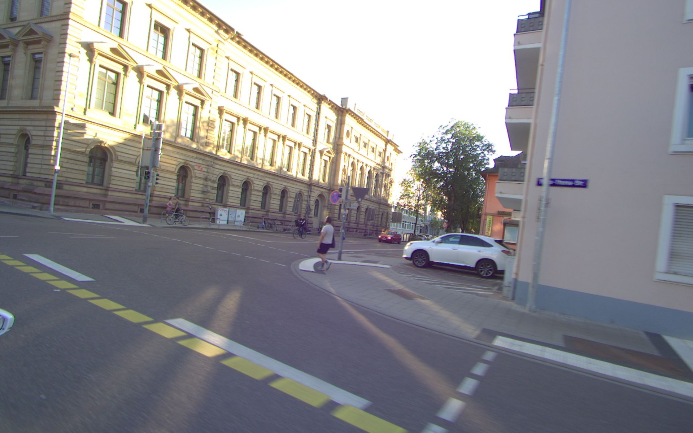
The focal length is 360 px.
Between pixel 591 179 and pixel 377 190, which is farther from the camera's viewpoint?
pixel 377 190

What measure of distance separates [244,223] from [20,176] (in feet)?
54.9

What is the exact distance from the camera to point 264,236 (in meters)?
25.9

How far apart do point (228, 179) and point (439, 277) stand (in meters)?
25.4

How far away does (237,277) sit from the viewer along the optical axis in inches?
341

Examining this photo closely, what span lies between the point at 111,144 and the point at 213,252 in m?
15.9

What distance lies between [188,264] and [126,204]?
18483 millimetres

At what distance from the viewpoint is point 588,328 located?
24.1ft

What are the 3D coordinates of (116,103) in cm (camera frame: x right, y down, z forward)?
(-1535, -785, 2361)

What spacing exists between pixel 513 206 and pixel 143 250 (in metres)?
14.4

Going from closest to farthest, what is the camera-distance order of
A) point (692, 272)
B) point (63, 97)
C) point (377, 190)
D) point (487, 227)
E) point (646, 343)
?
1. point (646, 343)
2. point (692, 272)
3. point (63, 97)
4. point (487, 227)
5. point (377, 190)

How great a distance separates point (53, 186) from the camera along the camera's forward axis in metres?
19.8

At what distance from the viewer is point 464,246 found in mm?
14910

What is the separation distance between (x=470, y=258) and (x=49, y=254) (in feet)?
44.7

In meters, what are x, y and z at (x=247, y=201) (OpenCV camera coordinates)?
(-10.15, -2.42, 35.96)

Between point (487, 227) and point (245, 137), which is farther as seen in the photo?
point (487, 227)

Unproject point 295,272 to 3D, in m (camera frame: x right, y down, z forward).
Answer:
(-1.66, 1.41, 11.32)

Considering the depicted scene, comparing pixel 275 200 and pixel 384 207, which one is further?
pixel 384 207

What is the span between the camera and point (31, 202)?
20830mm

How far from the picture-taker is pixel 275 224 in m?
34.6

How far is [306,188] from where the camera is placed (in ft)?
145

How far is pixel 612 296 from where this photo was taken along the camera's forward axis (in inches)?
310

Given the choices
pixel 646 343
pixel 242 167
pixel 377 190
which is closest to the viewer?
pixel 646 343
